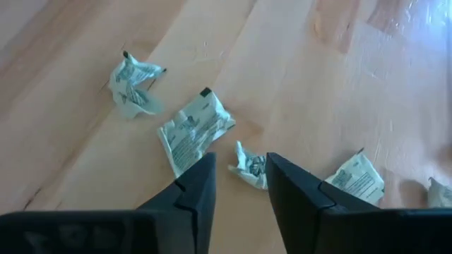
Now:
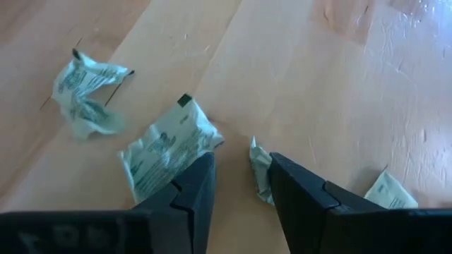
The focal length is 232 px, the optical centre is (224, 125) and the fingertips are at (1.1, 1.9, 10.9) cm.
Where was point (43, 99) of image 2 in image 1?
[99, 87]
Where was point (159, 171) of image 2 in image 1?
[188, 143]
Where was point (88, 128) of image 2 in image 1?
[136, 109]
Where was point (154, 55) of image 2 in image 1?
[181, 57]
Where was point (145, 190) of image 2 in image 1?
[176, 158]
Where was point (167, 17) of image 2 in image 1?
[190, 29]
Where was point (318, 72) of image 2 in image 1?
[309, 74]
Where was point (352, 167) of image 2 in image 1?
[335, 150]
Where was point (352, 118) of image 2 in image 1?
[336, 112]
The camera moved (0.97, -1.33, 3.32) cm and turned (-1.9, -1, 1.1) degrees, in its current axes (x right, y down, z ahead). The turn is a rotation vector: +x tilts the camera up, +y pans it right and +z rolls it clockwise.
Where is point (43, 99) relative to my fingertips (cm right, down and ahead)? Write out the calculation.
Same point in image 1: (99, 87)
Lens distortion: small
Corrected for the turn = (99, 87) rotated by (1.9, 1, -1.1) degrees = (103, 82)
Parallax in x = 103 - 43 = 60 px
Pixels from centre = 103 - 224 = -121 px
Depth = (focal length * move right - pixels from centre * move ahead) / parallax = (232 * 0.97 - (-121) * 3.32) / 60 = (225.04 - (-401.72)) / 60 = 626.76 / 60 = 10.4 cm
Right of the camera ≈ -8.3 cm
Down from the camera ≈ -1.2 cm
Offset = (right, down, depth) - fingertips = (-8.3, -1.2, 10.4) - (1.1, 1.9, 10.9) = (-9.4, -3.1, -0.5) cm
Would closing now pinch that exact spot? no
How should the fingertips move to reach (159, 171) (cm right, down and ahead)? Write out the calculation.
Same point in image 1: (188, 143)
Lens distortion: small
Corrected for the turn = (188, 143) rotated by (1.9, 1, -1.1) degrees = (192, 136)
Parallax in y = 136 - 171 = -35 px
Pixels from centre = 136 - 125 = 11 px
Depth = (focal length * move down - pixels from centre * move ahead) / parallax = (232 * (-1.33) - 11 * 3.32) / (-35) = (-308.56 - 36.52) / (-35) = -345.08 / (-35) = 9.9 cm
Right of the camera = (x - centre x) * depth / focal length = (159 - 224) * 9.9 / 232 = -2.8 cm
Down from the camera = (y - centre y) * depth / focal length = (171 - 125) * 9.9 / 232 = 2.0 cm
Offset = (right, down, depth) - fingertips = (-2.8, 2.0, 9.9) - (1.1, 1.9, 10.9) = (-3.9, 0.1, -1.0) cm
Would closing now pinch that exact spot? maybe
